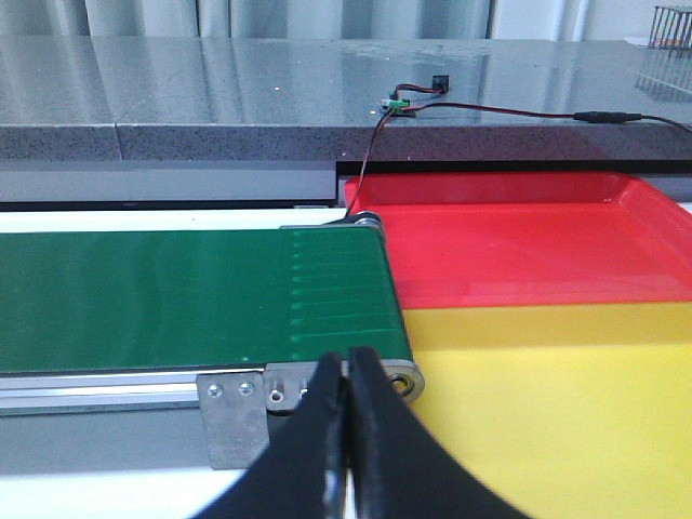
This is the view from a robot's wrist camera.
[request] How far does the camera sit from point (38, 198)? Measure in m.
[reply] 0.579
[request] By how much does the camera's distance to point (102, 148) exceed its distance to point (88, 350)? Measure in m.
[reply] 0.262
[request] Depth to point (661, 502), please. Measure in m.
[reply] 0.275
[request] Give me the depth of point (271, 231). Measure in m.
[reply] 0.387
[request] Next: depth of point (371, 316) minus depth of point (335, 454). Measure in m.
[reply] 0.225
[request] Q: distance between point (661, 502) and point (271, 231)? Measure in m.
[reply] 0.284
